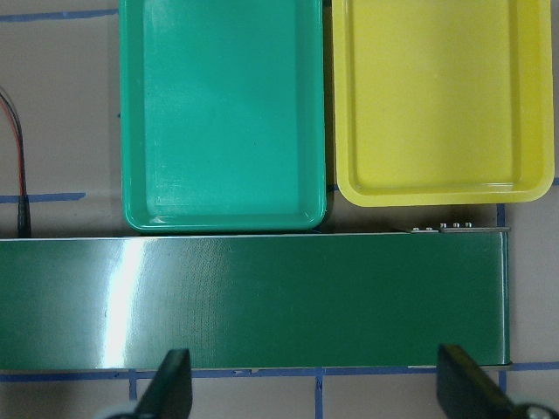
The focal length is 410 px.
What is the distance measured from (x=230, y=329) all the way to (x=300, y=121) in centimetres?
26.8

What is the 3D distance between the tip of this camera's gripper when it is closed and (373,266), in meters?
0.310

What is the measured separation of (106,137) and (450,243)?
444 mm

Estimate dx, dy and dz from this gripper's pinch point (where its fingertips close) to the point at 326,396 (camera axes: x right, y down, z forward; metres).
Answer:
(0.046, 0.185, 0.366)

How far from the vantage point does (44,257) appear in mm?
461

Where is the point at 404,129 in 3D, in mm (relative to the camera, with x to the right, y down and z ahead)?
(158, -102, 519)

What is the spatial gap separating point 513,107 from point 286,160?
0.969 ft

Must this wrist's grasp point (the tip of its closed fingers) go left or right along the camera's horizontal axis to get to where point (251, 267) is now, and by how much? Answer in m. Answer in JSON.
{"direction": "left", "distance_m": 0.045}

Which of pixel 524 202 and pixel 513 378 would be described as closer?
pixel 524 202

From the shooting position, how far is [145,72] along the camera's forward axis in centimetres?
52.3

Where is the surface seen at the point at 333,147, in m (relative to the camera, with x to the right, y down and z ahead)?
(0.066, -0.079, 0.519)

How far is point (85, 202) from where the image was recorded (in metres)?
0.531

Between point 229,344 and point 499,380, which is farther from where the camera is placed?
point 499,380

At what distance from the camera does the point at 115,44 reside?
527mm

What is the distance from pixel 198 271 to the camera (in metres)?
0.460

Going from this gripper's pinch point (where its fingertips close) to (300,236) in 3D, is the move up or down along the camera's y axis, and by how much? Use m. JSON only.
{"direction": "up", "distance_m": 0.027}

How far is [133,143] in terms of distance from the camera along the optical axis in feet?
1.677

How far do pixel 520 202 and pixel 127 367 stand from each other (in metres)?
0.498

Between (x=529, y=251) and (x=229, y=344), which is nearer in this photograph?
(x=229, y=344)

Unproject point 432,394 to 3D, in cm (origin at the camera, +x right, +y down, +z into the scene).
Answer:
(19.5, 24.0, 52.3)

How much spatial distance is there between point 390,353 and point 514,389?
205 millimetres

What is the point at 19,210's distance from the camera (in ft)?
1.746

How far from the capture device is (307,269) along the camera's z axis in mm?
457

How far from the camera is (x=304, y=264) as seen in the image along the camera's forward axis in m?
0.457

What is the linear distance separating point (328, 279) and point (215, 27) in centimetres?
34.8
